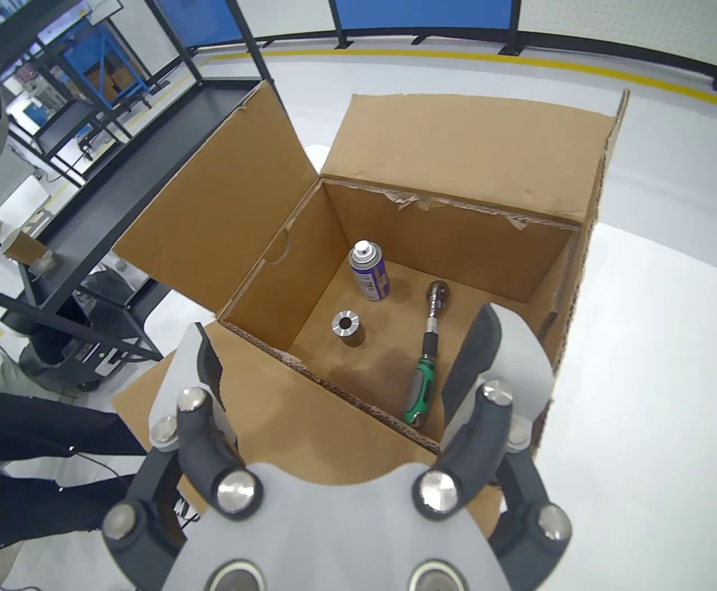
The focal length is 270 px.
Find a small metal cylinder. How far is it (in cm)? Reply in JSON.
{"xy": [347, 327], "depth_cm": 38.4}
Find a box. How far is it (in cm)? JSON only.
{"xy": [479, 193], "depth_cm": 26.4}
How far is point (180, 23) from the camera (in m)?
2.790
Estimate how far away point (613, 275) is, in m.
0.353
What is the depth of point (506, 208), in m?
0.253
